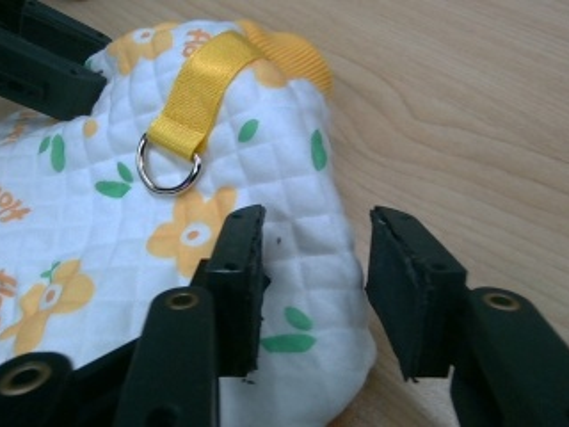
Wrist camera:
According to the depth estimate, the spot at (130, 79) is 0.132 meters from the camera.
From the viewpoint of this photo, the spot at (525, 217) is 0.133 meters away.
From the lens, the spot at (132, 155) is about 0.114 meters away.
